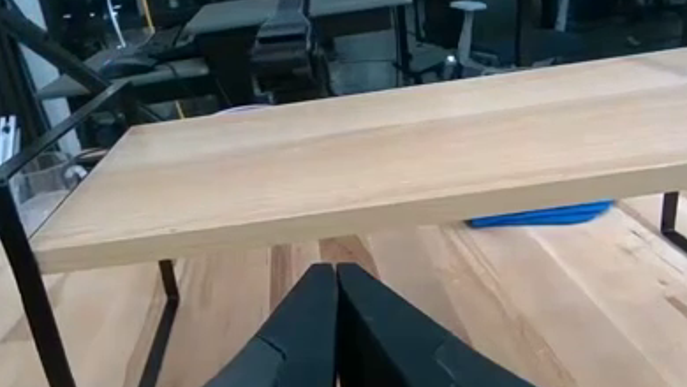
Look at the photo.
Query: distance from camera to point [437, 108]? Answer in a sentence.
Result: Along the camera's viewing axis, point [437, 108] is 36.4 cm out.
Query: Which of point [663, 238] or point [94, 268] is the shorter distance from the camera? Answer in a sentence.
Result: Out of point [663, 238] and point [94, 268], closest to the camera is point [94, 268].
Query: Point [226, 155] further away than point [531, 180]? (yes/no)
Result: yes
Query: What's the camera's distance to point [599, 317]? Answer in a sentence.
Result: Looking through the camera, point [599, 317] is about 39.5 cm away.
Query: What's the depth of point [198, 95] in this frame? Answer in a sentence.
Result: From where the picture was taken, point [198, 95] is about 123.5 cm away.
